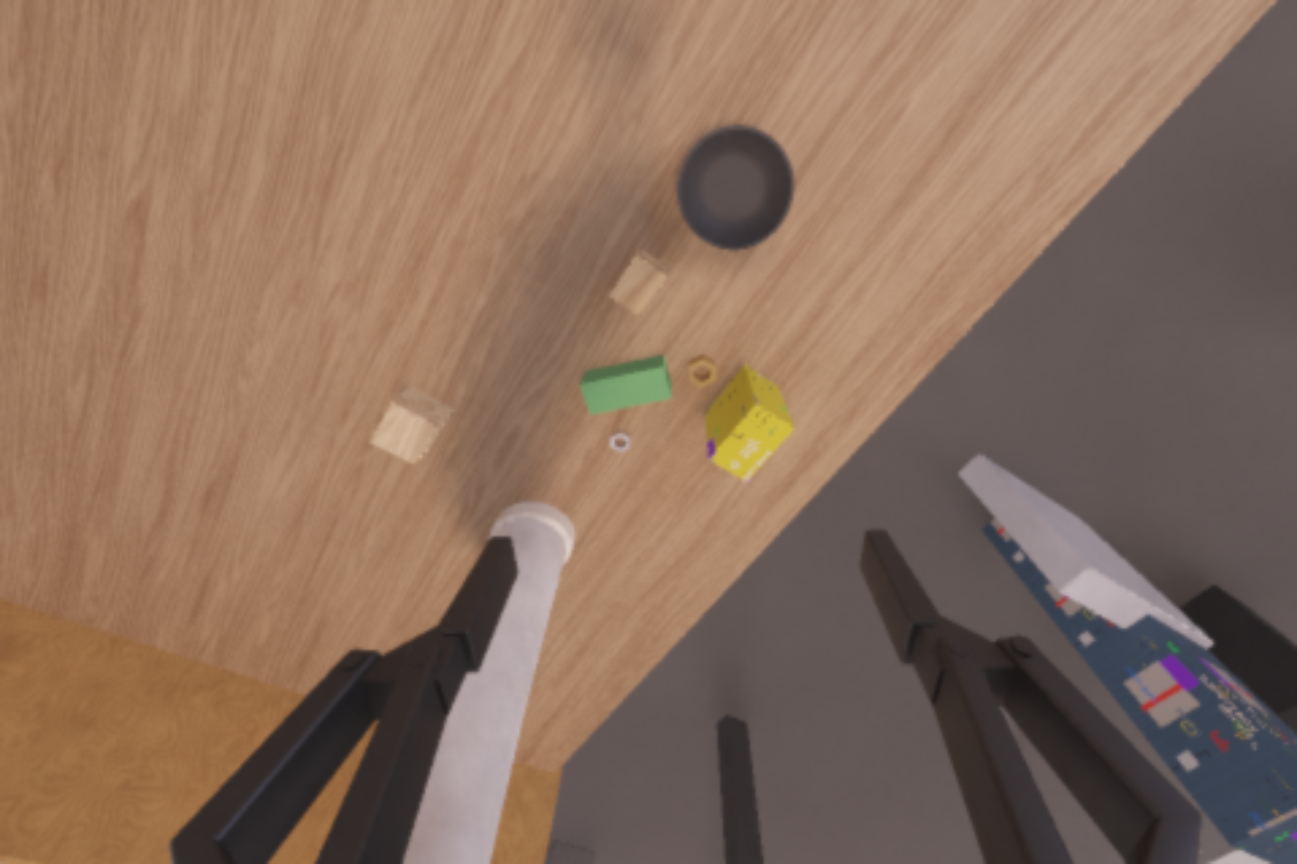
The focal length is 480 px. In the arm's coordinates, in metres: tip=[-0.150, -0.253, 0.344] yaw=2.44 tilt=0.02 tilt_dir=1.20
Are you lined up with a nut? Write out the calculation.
Nut: pixel (699, 361)
Going straight down, the gripper lands at: (683, 288)
Error right in the picture ≈ 0.014 m
Error up in the picture ≈ -0.066 m
Picture right, in the arm's axes = (cos(yaw), sin(yaw)) = (cos(2.44), sin(2.44)) = (-0.764, 0.645)
Picture up, in the arm's axes = (-sin(yaw), cos(yaw)) = (-0.645, -0.764)
Move = error right × picture right + error up × picture up = 0.014 × (-0.764, 0.645) + (-0.066) × (-0.645, -0.764) = (0.032, 0.059) m
Goal = tip + move = (-0.150, -0.253) + (0.032, 0.059) = (-0.118, -0.194) m
Distance to move = √(0.032² + 0.059²) = 0.067 m
Lined up (within 0.02 m)? 0.067 ≥ 0.02, so no
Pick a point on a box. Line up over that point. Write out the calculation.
Box: pixel (745, 423)
Going straight down, the gripper lands at: (683, 288)
Error right in the picture ≈ 0.050 m
Error up in the picture ≈ -0.094 m
Picture right, in the arm's axes = (cos(yaw), sin(yaw)) = (cos(2.44), sin(2.44)) = (-0.764, 0.645)
Picture up, in the arm's axes = (-sin(yaw), cos(yaw)) = (-0.645, -0.764)
Move = error right × picture right + error up × picture up = 0.050 × (-0.764, 0.645) + (-0.094) × (-0.645, -0.764) = (0.022, 0.104) m
Goal = tip + move = (-0.150, -0.253) + (0.022, 0.104) = (-0.128, -0.149) m
Distance to move = √(0.022² + 0.104²) = 0.106 m
Already lined up (within 0.02 m)? 0.106 ≥ 0.02, so no
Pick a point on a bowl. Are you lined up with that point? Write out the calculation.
Bowl: pixel (735, 188)
Going straight down, the gripper lands at: (683, 288)
Error right in the picture ≈ 0.043 m
Error up in the picture ≈ 0.085 m
Picture right, in the arm's axes = (cos(yaw), sin(yaw)) = (cos(2.44), sin(2.44)) = (-0.764, 0.645)
Picture up, in the arm's axes = (-sin(yaw), cos(yaw)) = (-0.645, -0.764)
Move = error right × picture right + error up × picture up = 0.043 × (-0.764, 0.645) + 0.085 × (-0.645, -0.764) = (-0.088, -0.037) m
Goal = tip + move = (-0.150, -0.253) + (-0.088, -0.037) = (-0.238, -0.290) m
Distance to move = √((-0.088)² + (-0.037)²) = 0.095 m
Lined up (within 0.02 m)? 0.095 ≥ 0.02, so no
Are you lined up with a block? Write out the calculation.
Block: pixel (640, 283)
Going straight down, the gripper lands at: (683, 288)
Error right in the picture ≈ -0.036 m
Error up in the picture ≈ 0.014 m
Picture right, in the arm's axes = (cos(yaw), sin(yaw)) = (cos(2.44), sin(2.44)) = (-0.764, 0.645)
Picture up, in the arm's axes = (-sin(yaw), cos(yaw)) = (-0.645, -0.764)
Move = error right × picture right + error up × picture up = -0.036 × (-0.764, 0.645) + 0.014 × (-0.645, -0.764) = (0.018, -0.034) m
Goal = tip + move = (-0.150, -0.253) + (0.018, -0.034) = (-0.132, -0.287) m
Distance to move = √(0.018² + (-0.034)²) = 0.038 m
Lined up (within 0.02 m)? 0.038 ≥ 0.02, so no
